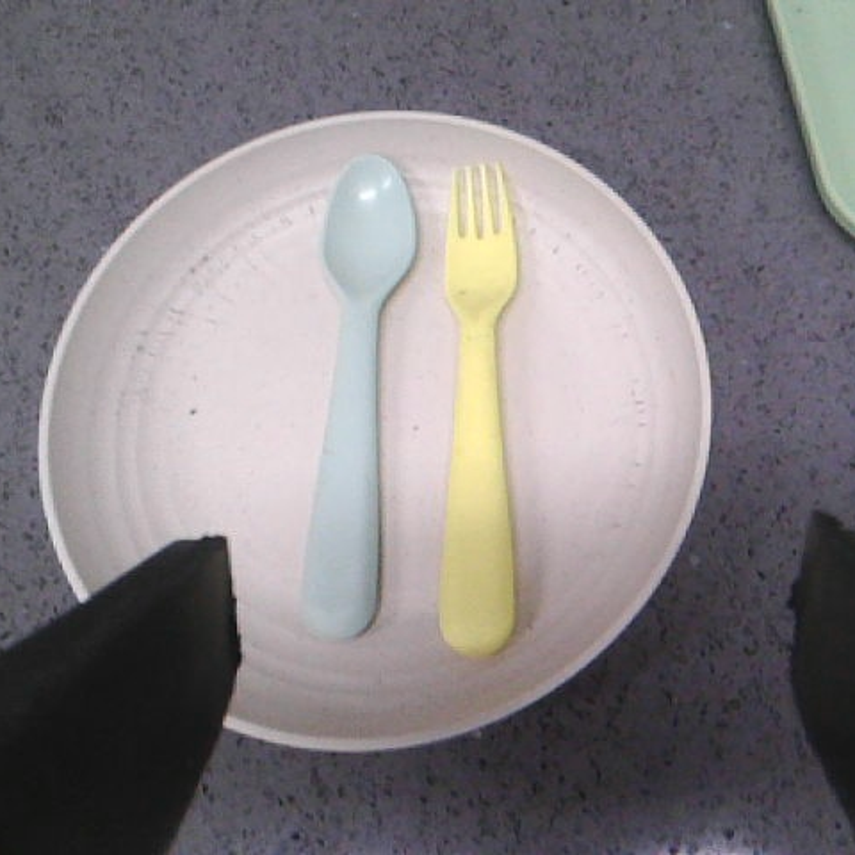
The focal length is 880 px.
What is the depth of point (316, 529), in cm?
26.9
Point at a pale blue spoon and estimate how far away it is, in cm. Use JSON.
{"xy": [371, 221], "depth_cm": 30.7}
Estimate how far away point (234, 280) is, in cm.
30.7
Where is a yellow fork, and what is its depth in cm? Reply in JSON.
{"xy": [478, 570], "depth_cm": 25.8}
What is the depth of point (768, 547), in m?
0.275
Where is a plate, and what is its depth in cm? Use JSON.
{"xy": [193, 366], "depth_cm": 29.7}
